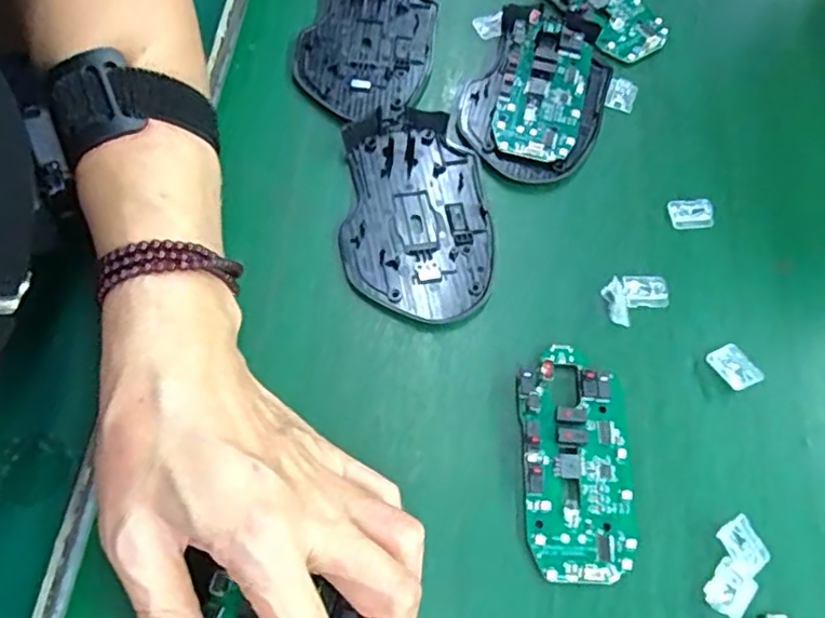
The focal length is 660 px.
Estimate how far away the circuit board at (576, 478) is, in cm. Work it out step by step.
Endpoints: (564, 344), (586, 584)
Physical span ≈ 10.3 cm
Span in the image = sqrt((586 - 564)^2 + (584 - 344)^2) = 241 px
Depth = focal length * physical span / span in the image = 660 * 10.3 / 241 = 28.2 cm
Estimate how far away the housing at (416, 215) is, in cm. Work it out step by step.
Endpoints: (416, 109), (416, 321)
Physical span ≈ 10.6 cm
Span in the image = 321 - 109 = 212 px
Depth = focal length * physical span / span in the image = 660 * 10.6 / 212 = 33.0 cm
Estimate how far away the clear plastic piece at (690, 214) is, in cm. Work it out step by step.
Endpoints: (667, 215), (713, 212)
Physical span ≈ 2.4 cm
Span in the image = sqrt((713 - 667)^2 + (215 - 212)^2) = 46 px
Depth = focal length * physical span / span in the image = 660 * 2.4 / 46 = 34.4 cm
